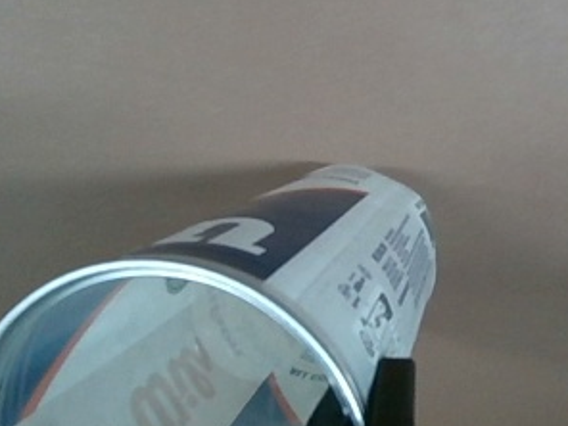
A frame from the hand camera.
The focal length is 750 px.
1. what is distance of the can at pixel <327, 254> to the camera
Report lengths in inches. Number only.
6.6
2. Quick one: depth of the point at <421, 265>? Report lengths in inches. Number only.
9.3
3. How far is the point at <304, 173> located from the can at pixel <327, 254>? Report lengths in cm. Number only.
18.2
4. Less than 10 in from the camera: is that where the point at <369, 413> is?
Yes.
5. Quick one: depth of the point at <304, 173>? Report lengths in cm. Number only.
34.7
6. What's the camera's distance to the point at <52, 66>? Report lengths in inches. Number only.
13.4
